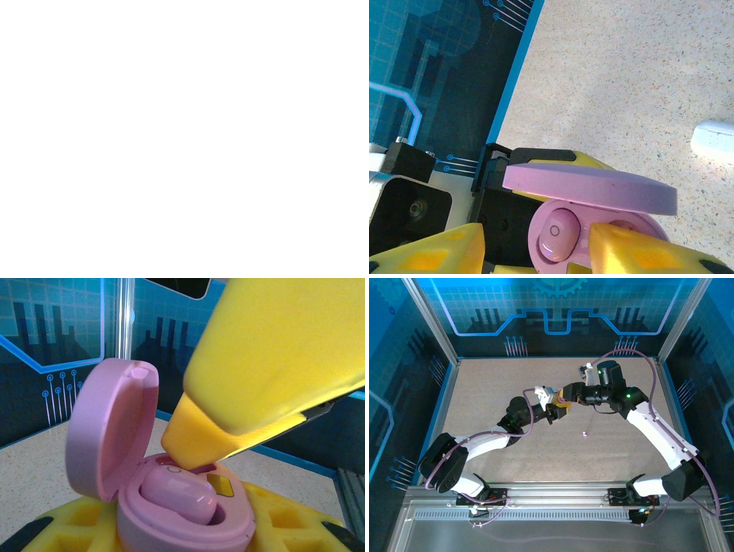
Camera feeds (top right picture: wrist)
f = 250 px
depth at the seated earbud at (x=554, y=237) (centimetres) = 10
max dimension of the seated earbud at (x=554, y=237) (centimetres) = 2
